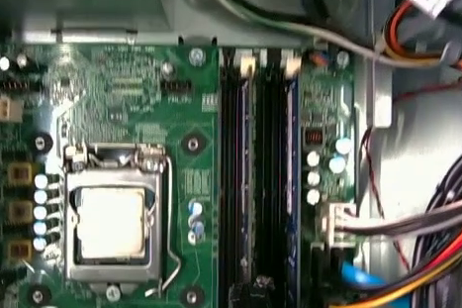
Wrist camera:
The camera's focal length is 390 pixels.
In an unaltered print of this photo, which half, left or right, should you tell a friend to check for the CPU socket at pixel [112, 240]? Left.
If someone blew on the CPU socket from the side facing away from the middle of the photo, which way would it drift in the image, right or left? Right.
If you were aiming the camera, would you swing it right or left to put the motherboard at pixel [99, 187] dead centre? Left.
